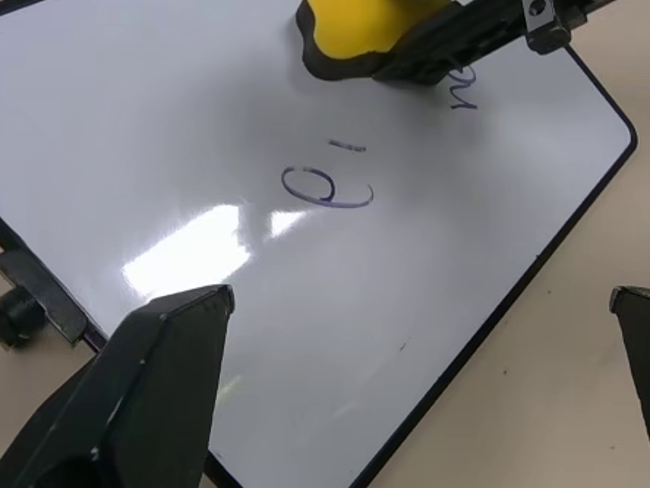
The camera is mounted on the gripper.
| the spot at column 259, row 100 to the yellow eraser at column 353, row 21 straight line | 5.3 centimetres. |
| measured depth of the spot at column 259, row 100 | 22.1 centimetres. |
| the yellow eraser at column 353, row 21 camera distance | 23.5 centimetres. |
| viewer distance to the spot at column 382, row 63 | 24.1 centimetres. |
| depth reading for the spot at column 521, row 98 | 28.2 centimetres. |
